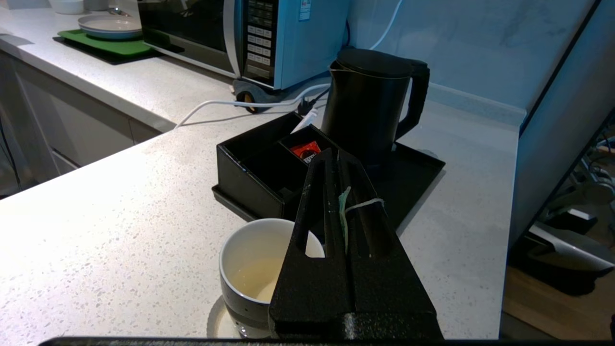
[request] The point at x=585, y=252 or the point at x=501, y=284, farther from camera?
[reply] The point at x=585, y=252.
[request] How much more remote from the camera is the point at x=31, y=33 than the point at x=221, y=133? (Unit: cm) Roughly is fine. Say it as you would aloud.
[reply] Thirty-seven centimetres.
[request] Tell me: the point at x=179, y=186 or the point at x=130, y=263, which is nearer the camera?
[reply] The point at x=130, y=263.
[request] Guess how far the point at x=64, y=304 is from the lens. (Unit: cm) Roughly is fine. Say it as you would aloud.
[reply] Thirty-one centimetres.
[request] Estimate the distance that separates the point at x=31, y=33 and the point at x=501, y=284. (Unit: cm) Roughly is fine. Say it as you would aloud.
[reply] One hundred thirty-nine centimetres.
